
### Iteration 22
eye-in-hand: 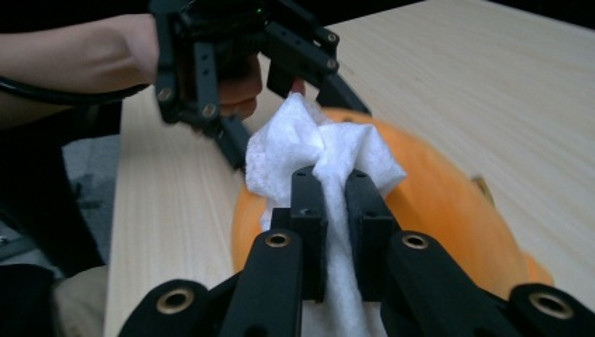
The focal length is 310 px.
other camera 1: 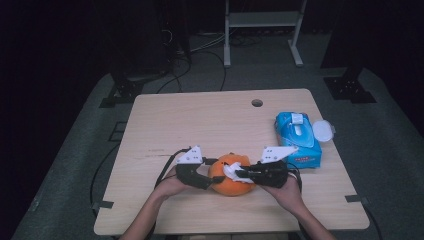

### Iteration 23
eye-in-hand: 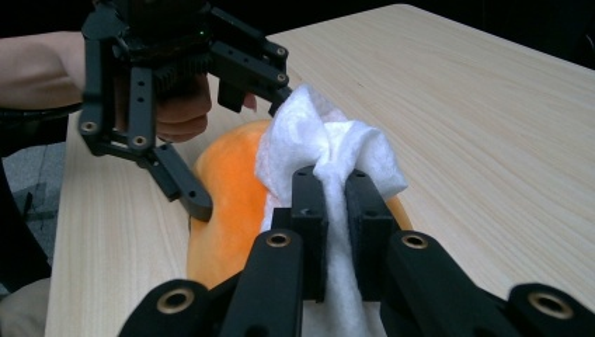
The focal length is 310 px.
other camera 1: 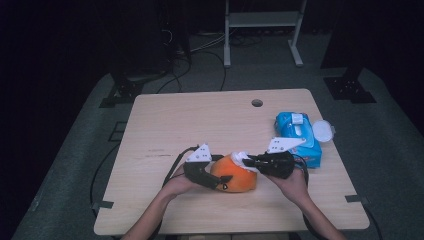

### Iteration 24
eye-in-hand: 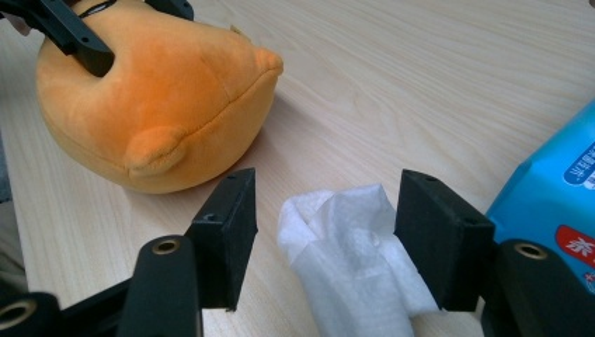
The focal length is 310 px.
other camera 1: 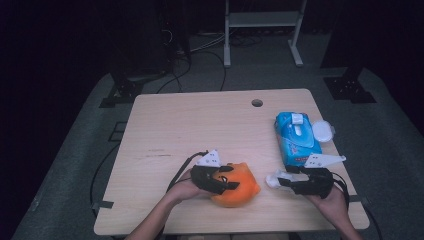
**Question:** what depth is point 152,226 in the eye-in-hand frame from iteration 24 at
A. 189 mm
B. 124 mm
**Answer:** A.

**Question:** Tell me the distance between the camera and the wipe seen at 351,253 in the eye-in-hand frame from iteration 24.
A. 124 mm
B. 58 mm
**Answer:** A.

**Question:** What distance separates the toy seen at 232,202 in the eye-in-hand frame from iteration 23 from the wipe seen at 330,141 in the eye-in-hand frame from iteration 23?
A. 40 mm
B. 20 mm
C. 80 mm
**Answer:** A.

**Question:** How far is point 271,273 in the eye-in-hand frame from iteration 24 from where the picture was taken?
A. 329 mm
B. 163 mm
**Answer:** B.

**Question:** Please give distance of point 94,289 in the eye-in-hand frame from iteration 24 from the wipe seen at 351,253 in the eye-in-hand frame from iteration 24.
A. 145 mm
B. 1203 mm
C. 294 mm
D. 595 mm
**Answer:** A.

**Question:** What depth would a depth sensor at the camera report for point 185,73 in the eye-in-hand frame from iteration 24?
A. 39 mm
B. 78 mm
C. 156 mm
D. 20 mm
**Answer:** C.

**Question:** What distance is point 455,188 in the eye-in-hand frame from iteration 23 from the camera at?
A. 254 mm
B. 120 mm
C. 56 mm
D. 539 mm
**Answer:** A.

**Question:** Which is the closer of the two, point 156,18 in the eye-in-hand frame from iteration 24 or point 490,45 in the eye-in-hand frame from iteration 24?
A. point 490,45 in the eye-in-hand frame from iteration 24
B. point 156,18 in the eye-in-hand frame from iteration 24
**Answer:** B.

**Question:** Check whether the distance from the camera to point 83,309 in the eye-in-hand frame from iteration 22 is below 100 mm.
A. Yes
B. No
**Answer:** B.

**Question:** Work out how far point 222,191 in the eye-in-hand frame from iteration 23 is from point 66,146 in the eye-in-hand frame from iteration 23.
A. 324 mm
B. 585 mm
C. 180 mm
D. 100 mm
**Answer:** A.

